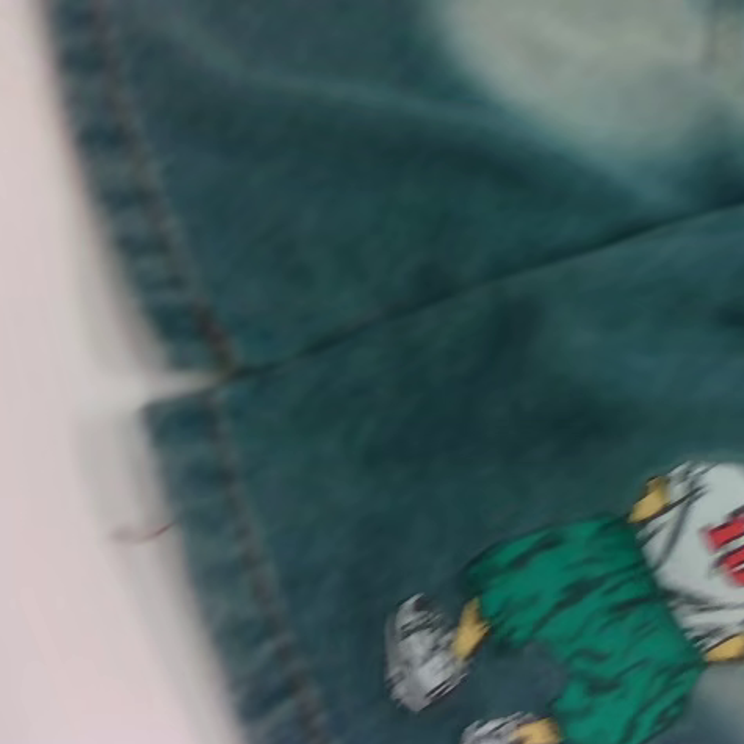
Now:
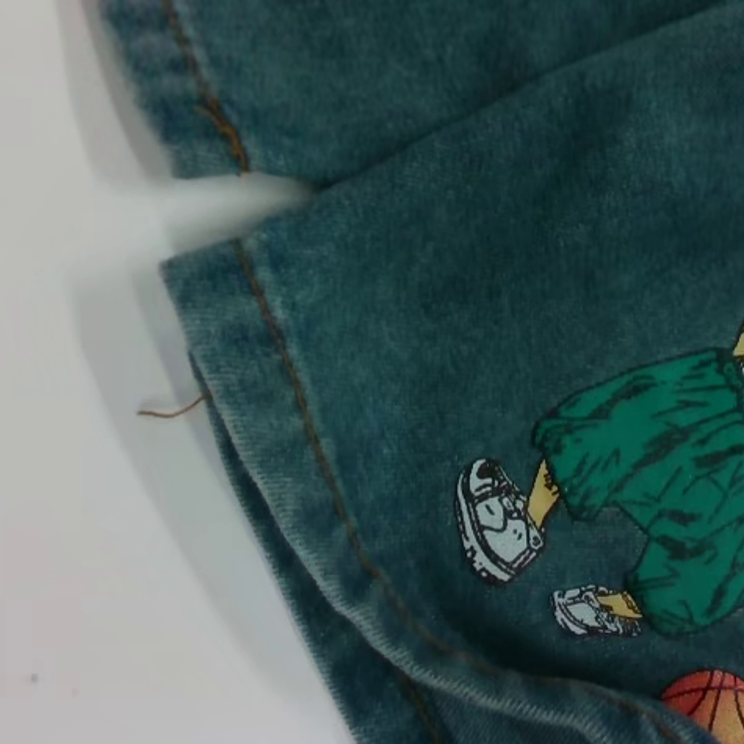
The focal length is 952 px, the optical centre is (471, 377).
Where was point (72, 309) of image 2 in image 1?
[66, 447]
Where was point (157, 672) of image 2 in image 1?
out of view
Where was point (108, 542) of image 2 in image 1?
[79, 650]
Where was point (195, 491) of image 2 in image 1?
[157, 607]
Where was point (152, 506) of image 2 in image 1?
[119, 619]
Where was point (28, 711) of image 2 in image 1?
out of view
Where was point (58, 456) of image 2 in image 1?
[42, 572]
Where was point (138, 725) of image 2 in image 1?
out of view
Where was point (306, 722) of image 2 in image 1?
out of view
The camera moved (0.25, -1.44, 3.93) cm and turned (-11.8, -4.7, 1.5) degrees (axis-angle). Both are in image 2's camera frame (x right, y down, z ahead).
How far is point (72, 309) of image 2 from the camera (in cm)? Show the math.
Same point in image 1: (66, 447)
Lens distortion: small
Without the rotation = (66, 447) rotated by (11.8, 4.7, -1.5) degrees = (153, 260)
Disparity in x = 153 - 72 = 81 px
Pixels from centre = 153 - 471 = -318 px
Depth = (focal length * move right - pixels from centre * move ahead) / disparity = (952 * 0.25 - (-318) * 3.93) / 81 = (238 - (-1249.74)) / 81 = 1487.74 / 81 = 18.4 cm
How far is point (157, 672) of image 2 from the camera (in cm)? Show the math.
Same point in image 1: out of view, so can't triangulate
Depth: about 17.6 cm
